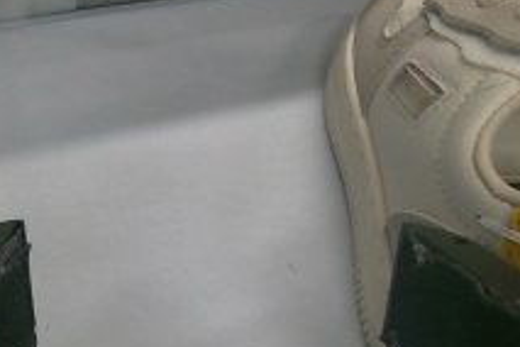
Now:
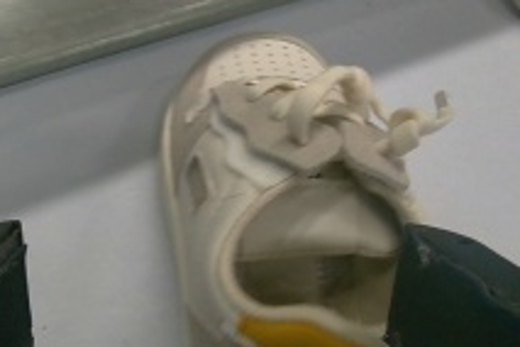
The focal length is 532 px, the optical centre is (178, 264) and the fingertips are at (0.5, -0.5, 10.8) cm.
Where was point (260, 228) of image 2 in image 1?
[506, 132]
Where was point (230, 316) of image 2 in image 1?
[495, 210]
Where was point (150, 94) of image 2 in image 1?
[311, 28]
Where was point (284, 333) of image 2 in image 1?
out of view
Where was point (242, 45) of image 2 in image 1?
out of view
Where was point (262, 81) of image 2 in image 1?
out of view
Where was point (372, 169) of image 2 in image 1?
out of view
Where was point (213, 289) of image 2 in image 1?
[466, 183]
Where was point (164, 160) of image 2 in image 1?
[343, 83]
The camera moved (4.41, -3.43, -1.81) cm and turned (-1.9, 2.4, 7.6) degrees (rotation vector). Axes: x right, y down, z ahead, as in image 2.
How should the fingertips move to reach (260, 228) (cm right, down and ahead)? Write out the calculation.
Match in image 1: (506, 132)
Lens distortion: small
Corrected for the turn = (506, 132) rotated by (1.9, -2.4, -7.6) degrees = (458, 76)
Disparity in x = 458 − 260 = 198 px
Pixels from centre = 458 − 178 = 280 px
Depth = (focal length × move right − pixels from centre × move ahead) ÷ disparity = (532 × 4.41 − 280 × (-1.81)) ÷ 198 = (2346.12 − (-506.8)) ÷ 198 = 2852.92 ÷ 198 = 14.4 cm
Right of the camera = (x − centre x) × depth ÷ focal length = (260 − 178) × 14.4 ÷ 532 = 2.2 cm
Down from the camera = (y − centre y) × depth ÷ focal length = (228 − 264) × 14.4 ÷ 532 = -1.0 cm
From the fingertips = (right, down, depth) − fingertips = (2.2, -1.0, 14.4) − (0.5, -0.5, 10.8) = (1.7, -0.5, 3.6) cm
Would closing now pinch that exact spot? no
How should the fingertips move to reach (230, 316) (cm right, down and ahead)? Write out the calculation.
Match in image 1: (495, 210)
Lens distortion: small
Corrected for the turn = (495, 210) rotated by (1.9, -2.4, -7.6) degrees = (456, 154)
Disparity in x = 456 − 230 = 226 px
Pixels from centre = 456 − 178 = 278 px
Depth = (focal length × move right − pixels from centre × move ahead) ÷ disparity = (532 × 4.41 − 278 × (-1.81)) ÷ 226 = (2346.12 − (-503.18)) ÷ 226 = 2849.3 ÷ 226 = 12.6 cm
Right of the camera = (x − centre x) × depth ÷ focal length = (230 − 178) × 12.6 ÷ 532 = 1.2 cm
Down from the camera = (y − centre y) × depth ÷ focal length = (316 − 264) × 12.6 ÷ 532 = 1.2 cm
From the fingertips = (right, down, depth) − fingertips = (1.2, 1.2, 12.6) − (0.5, -0.5, 10.8) = (0.7, 1.7, 1.8) cm
Would closing now pinch that exact spot? no
